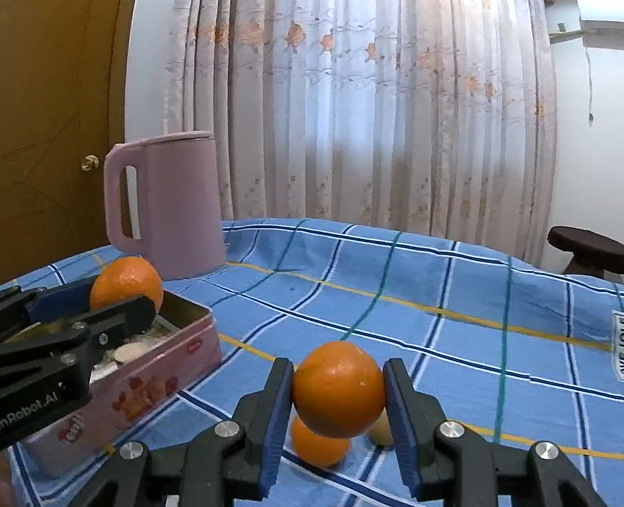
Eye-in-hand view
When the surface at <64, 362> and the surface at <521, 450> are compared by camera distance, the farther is the surface at <64, 362>.
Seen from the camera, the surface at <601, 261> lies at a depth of 4.2 ft.
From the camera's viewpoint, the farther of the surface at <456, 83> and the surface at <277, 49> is the surface at <456, 83>.
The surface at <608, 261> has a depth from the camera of 4.1 ft.
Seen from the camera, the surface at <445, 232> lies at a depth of 5.0 ft.
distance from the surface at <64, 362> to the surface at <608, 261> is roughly 6.9 ft
